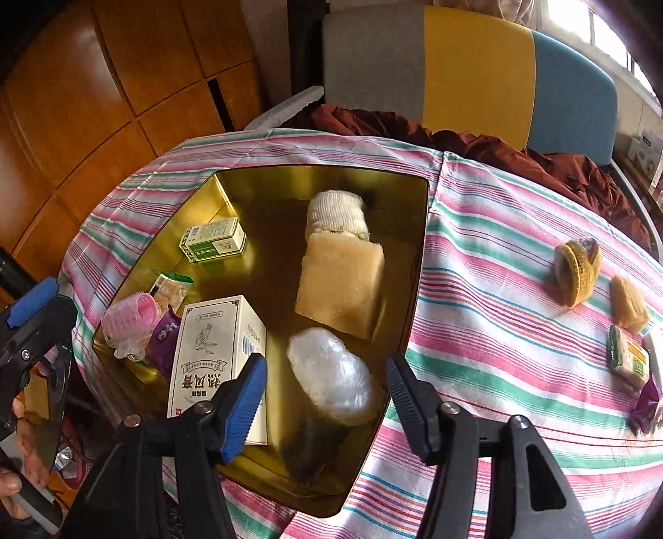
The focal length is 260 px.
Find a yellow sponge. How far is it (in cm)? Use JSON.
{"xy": [342, 268], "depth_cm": 18.0}
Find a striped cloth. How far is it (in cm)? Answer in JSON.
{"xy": [493, 341], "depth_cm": 17.3}
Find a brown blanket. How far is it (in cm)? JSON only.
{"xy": [327, 118], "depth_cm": 44.3}
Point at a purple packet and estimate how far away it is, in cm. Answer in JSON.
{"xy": [162, 343], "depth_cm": 18.2}
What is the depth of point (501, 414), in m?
0.142
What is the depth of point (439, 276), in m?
0.211
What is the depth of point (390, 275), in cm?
22.8
